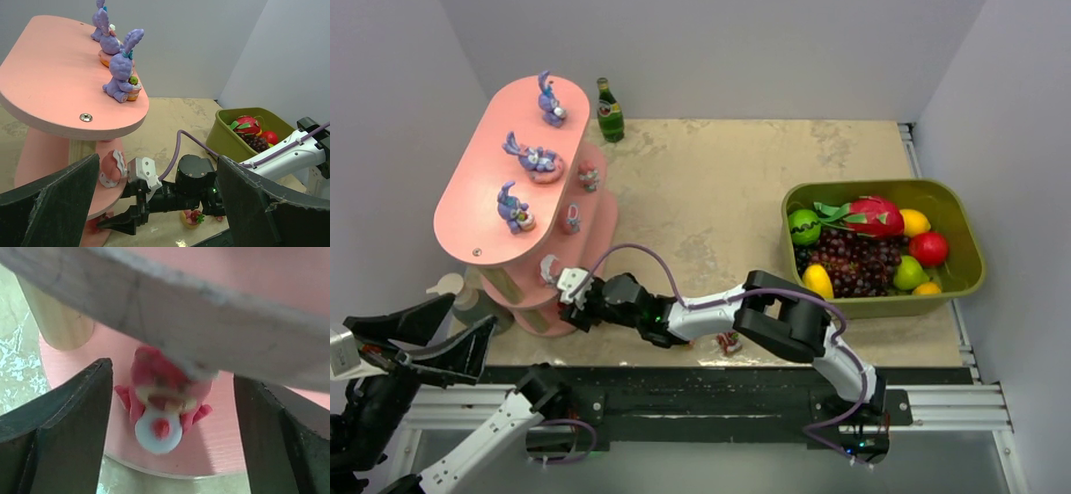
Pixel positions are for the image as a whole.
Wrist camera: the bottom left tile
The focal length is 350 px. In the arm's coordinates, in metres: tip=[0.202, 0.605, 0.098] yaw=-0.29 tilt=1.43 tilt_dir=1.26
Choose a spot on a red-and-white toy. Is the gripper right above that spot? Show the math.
Red-and-white toy: pixel (161, 411)
Going straight down, the gripper lands at: (171, 365)
Offset right in the picture ≈ -0.003 m
Offset up in the picture ≈ -0.015 m
Picture right, in the arm's axes = (cos(yaw), sin(yaw)) = (cos(-0.29), sin(-0.29)) = (0.958, -0.286)
Picture up, in the arm's axes = (-sin(yaw), cos(yaw)) = (0.286, 0.958)
Move = offset right * picture right + offset up * picture up = -0.003 * (0.958, -0.286) + (-0.015) * (0.286, 0.958) = (-0.007, -0.014) m
Goal = tip + move = (0.202, 0.605) + (-0.007, -0.014) = (0.195, 0.591) m
Length of the move = sqrt((-0.007)^2 + (-0.014)^2) = 0.016 m
Lined up (within 0.02 m)? 0.016 < 0.02, so yes
